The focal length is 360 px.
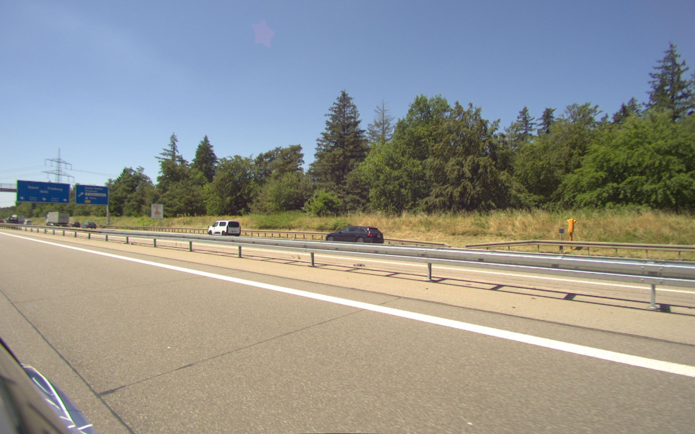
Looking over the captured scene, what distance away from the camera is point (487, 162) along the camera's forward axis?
38.5m

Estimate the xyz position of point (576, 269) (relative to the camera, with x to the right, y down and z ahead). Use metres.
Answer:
(4.03, 0.90, 6.21)

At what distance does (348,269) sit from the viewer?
1068cm

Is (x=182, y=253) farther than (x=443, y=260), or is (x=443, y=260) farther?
(x=182, y=253)

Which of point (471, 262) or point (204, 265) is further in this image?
point (204, 265)

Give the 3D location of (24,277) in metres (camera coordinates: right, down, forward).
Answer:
(-8.20, 1.56, 9.30)

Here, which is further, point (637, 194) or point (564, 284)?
point (637, 194)

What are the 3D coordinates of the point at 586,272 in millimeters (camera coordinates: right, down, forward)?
(4153, 934, 6125)

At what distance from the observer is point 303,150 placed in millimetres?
75463

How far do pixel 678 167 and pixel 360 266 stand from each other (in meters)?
31.8

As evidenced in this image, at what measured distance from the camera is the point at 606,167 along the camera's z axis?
3231 cm

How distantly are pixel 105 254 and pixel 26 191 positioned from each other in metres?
85.1

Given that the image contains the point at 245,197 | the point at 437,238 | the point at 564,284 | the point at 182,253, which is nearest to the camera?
the point at 564,284

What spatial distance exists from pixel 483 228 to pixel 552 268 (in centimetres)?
2327

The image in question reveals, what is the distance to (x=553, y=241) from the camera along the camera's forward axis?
2438cm

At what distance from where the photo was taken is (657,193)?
2931 centimetres

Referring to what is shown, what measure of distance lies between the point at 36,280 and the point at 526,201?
41.2m

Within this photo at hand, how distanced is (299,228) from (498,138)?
25.9 meters

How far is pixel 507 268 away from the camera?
6890 millimetres

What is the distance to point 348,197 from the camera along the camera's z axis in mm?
55994

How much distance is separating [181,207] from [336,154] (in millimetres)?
38291

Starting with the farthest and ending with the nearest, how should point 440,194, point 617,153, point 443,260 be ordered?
point 440,194 → point 617,153 → point 443,260

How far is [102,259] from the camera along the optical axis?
13577mm
